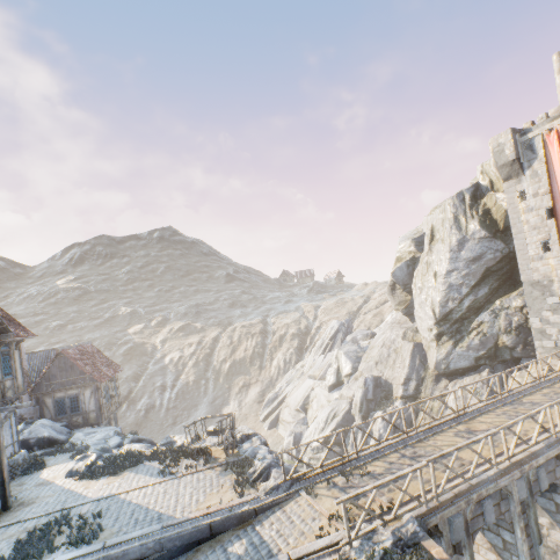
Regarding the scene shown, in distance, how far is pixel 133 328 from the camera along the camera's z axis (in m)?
81.5

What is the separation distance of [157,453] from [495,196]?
27273mm

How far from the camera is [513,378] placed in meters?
17.7

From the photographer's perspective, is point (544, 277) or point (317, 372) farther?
point (317, 372)

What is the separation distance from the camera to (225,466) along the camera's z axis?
16.0m

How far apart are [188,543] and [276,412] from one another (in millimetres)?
36733

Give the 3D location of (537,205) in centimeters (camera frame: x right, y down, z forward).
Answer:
(1547, -442, 2093)

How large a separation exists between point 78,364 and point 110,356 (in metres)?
43.1

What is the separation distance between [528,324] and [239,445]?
66.3 feet

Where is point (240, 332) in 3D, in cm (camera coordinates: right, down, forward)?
(-705, 995, 7061)

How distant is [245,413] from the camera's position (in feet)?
164

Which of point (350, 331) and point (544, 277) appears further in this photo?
point (350, 331)

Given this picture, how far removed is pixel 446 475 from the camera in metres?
10.3

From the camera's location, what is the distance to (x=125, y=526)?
12697 mm

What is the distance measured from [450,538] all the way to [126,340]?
7244 centimetres

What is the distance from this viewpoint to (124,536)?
39.0ft

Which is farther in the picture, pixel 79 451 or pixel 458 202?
pixel 458 202

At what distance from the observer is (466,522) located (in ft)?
33.3

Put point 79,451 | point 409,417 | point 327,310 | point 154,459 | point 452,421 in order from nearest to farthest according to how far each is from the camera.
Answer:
1. point 452,421
2. point 154,459
3. point 79,451
4. point 409,417
5. point 327,310

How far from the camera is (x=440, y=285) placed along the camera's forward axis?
28062 millimetres

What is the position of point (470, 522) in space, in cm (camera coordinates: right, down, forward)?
(570, 726, 1047)

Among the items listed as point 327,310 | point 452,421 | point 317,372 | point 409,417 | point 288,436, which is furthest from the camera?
point 327,310

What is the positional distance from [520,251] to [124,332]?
2963 inches
